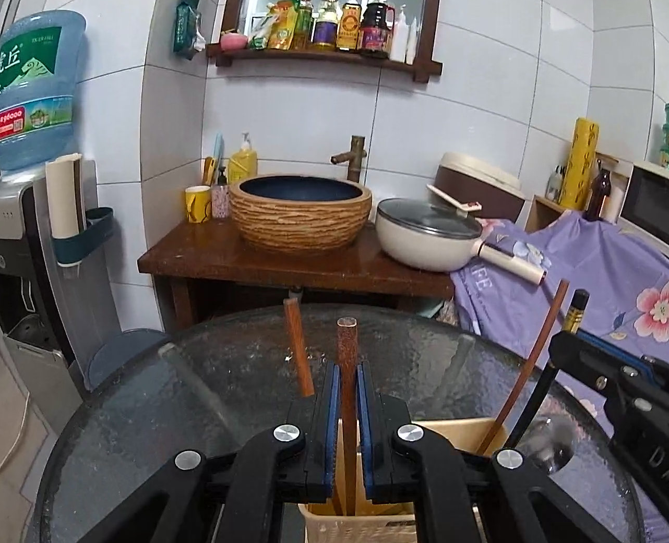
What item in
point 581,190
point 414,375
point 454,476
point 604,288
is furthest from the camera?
point 581,190

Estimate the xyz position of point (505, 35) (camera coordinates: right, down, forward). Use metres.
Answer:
(0.609, -0.888, 0.812)

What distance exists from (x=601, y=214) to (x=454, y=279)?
614 millimetres

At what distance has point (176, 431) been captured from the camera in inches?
12.51

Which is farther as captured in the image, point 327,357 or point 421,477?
point 327,357

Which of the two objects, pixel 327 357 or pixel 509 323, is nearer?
pixel 327 357

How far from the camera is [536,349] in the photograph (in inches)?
7.18

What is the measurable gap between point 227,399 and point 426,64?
3.459 ft

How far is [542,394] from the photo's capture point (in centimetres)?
13.2

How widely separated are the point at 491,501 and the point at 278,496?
1.98 inches

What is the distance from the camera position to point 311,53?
80.8 cm

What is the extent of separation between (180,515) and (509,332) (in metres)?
0.784

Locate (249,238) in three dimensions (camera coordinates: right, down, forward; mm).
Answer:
(-211, -82, 771)

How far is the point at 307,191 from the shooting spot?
0.979 metres

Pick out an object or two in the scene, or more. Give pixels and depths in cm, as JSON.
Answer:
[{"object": "utensil basket", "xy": [360, 532], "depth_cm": 14.4}]

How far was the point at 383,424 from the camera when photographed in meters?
0.080

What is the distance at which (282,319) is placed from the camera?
21.72 inches

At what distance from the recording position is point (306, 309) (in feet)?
1.929
